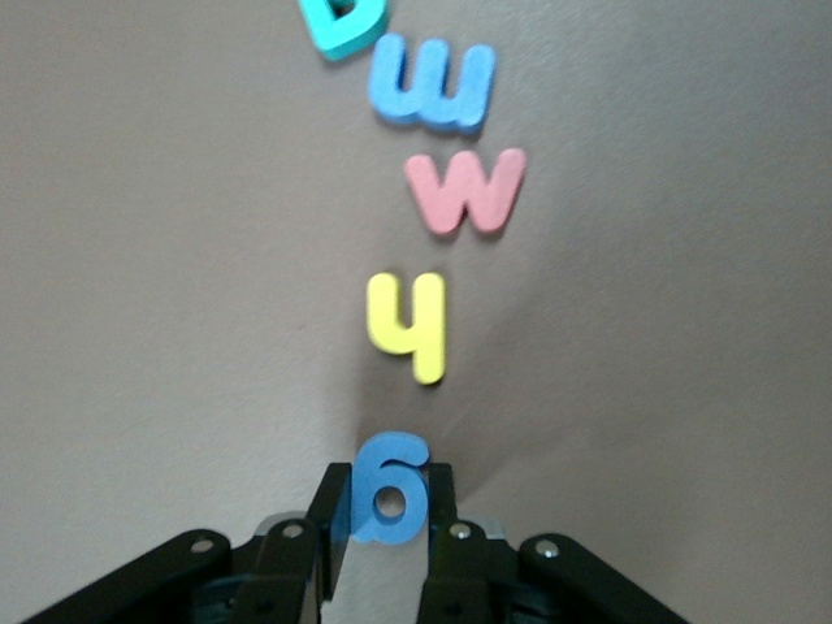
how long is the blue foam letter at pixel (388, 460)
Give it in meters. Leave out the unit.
0.033
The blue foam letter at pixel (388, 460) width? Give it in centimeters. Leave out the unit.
2.2
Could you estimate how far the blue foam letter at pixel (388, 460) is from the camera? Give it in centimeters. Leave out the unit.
15.1
